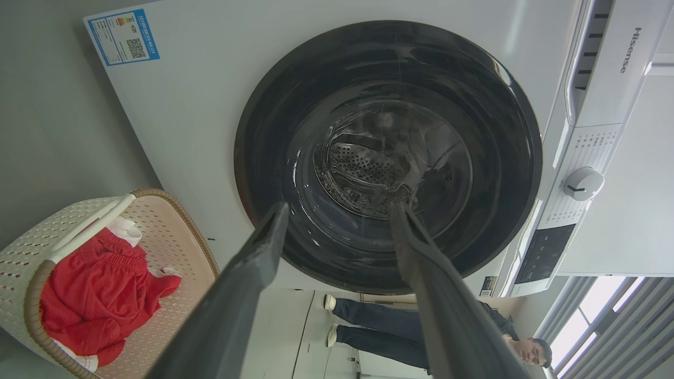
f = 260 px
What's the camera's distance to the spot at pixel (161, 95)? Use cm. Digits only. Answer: 41.0
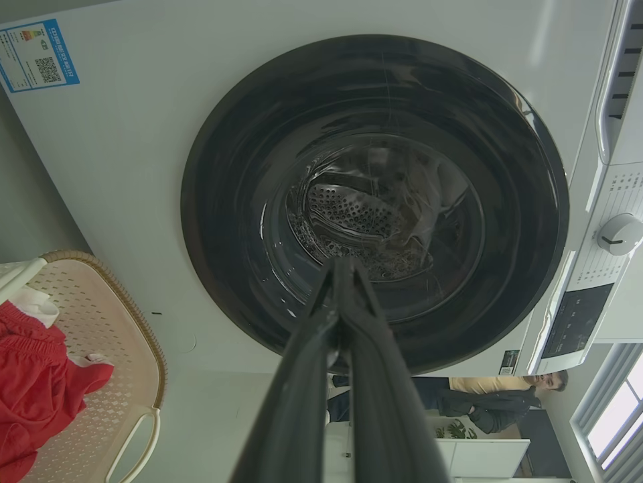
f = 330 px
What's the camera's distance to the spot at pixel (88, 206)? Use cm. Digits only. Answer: 47.8
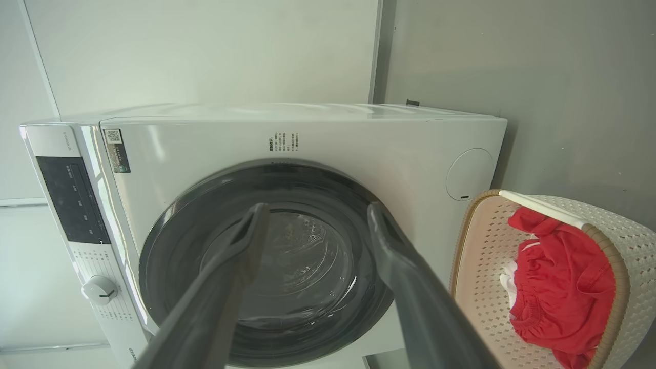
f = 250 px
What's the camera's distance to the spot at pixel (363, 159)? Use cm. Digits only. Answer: 44.9
